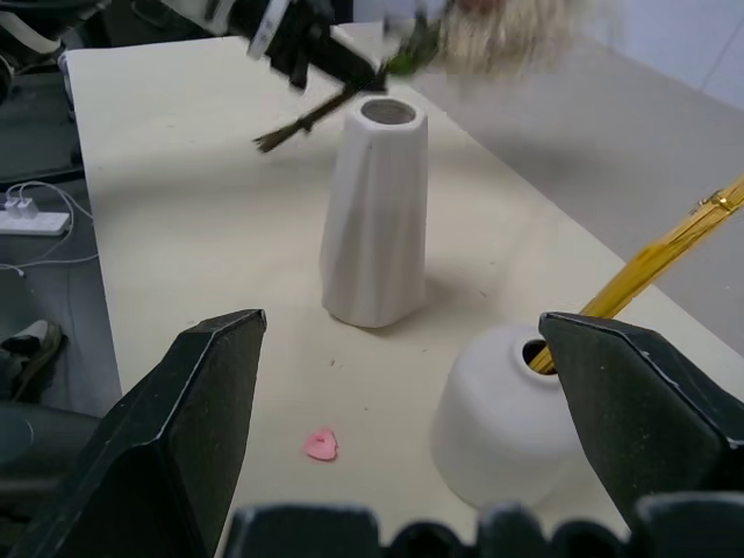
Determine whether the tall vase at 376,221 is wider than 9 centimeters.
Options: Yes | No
No
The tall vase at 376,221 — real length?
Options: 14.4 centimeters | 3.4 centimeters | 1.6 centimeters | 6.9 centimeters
14.4 centimeters
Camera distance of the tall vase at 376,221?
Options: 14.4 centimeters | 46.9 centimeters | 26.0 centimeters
26.0 centimeters
